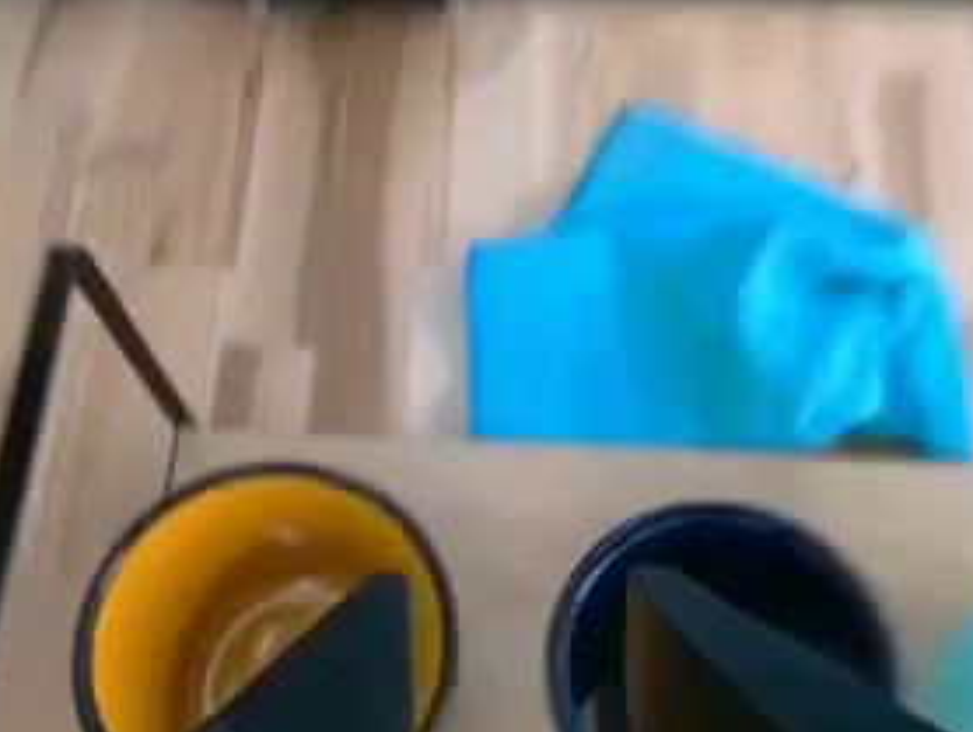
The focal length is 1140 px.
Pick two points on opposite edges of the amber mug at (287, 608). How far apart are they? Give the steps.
Real span ≈ 10.8 cm
Endpoints: (74, 641), (444, 585)
Span in pixels = √((444 − 74)² + (641 − 585)²) = 374 px
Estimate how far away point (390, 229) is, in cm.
54.6
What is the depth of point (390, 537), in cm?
34.0
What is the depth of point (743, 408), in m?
0.463
